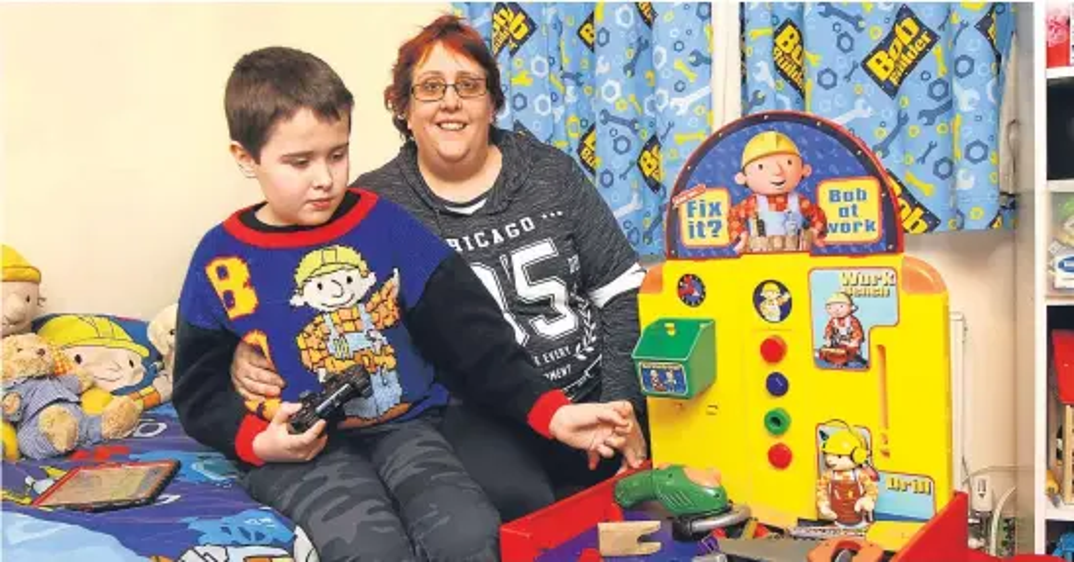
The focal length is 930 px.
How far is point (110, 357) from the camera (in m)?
1.71
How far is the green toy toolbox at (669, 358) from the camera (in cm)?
126.6
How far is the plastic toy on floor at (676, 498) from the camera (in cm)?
121.1
